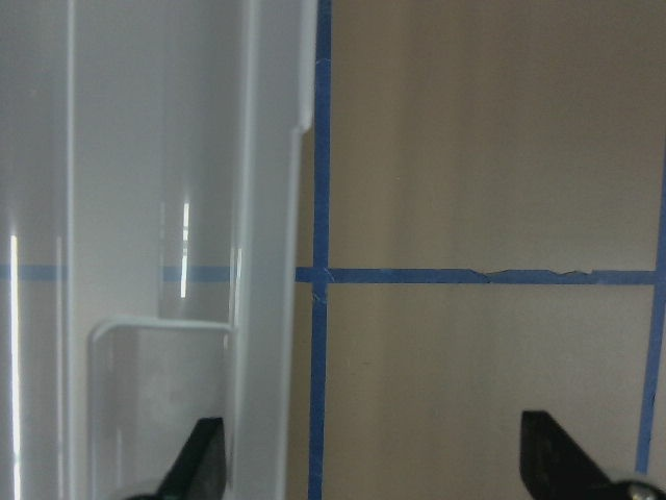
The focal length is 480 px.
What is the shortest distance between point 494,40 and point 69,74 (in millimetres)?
267

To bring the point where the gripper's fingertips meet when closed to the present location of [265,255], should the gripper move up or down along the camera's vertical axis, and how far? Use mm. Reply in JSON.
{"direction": "up", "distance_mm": 54}

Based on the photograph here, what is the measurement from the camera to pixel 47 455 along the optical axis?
1.057 ft

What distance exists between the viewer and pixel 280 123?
307 mm

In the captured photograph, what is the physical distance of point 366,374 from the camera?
33.1 centimetres

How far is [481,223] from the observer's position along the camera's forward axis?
32.4cm

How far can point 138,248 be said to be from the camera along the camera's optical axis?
310 mm

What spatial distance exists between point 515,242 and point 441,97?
0.355 feet

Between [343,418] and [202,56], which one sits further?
[343,418]

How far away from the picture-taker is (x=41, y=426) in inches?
12.58

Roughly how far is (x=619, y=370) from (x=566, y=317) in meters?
0.06

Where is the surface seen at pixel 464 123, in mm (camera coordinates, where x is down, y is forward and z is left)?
(-82, 315, -84)

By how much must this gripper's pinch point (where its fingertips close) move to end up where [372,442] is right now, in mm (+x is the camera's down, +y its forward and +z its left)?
(76, 177, -14)

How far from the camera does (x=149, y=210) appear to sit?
30.8 centimetres

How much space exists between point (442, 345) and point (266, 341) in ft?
0.39

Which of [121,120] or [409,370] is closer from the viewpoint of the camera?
[121,120]

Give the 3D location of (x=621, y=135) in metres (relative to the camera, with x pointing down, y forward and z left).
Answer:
(-0.076, 0.323, -0.192)

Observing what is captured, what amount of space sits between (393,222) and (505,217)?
75 mm

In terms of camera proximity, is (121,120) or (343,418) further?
(343,418)

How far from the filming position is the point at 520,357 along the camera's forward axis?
0.34 meters

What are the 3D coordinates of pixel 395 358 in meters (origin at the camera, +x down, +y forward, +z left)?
(0.074, 0.331, -0.042)

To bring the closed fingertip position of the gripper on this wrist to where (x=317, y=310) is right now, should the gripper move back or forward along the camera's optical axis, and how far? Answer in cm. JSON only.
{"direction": "forward", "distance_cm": 16.3}

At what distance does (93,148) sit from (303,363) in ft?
0.63

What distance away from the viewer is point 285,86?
0.30 metres

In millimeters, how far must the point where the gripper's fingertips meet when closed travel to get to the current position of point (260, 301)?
172
